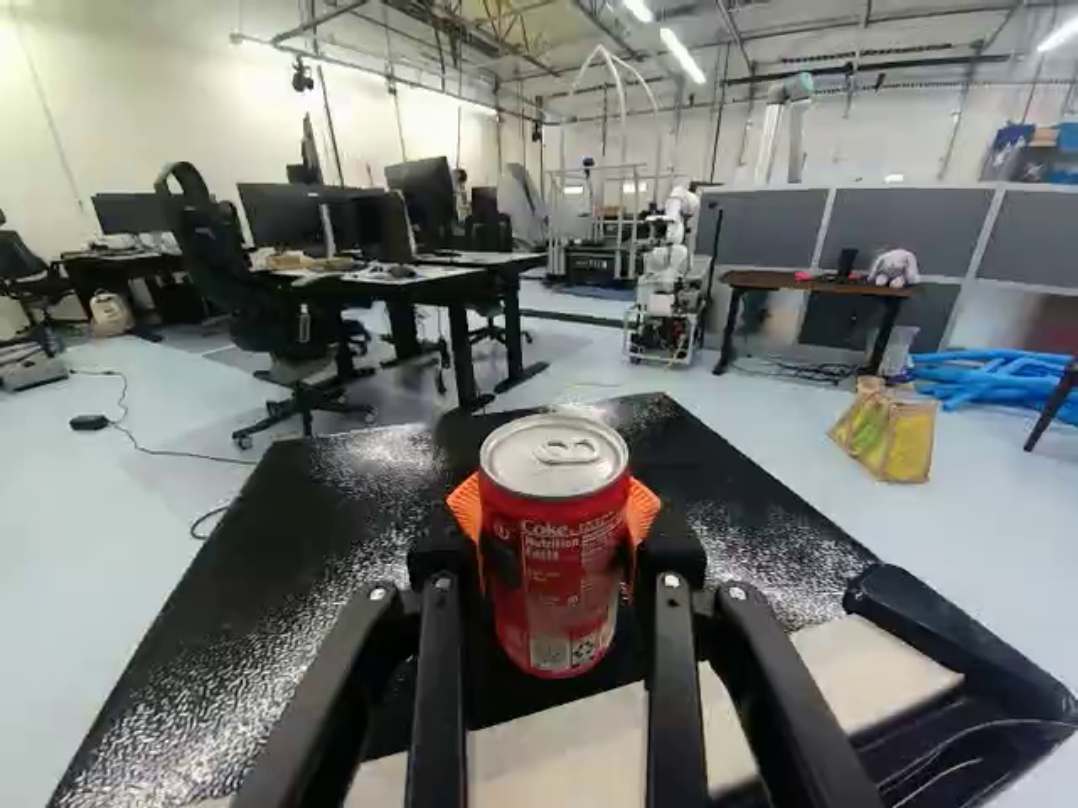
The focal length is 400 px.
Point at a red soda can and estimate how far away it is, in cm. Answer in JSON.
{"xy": [565, 598], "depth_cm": 15.3}
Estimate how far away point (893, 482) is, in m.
1.692
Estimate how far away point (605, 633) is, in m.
0.175
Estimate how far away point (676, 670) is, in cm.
10.1
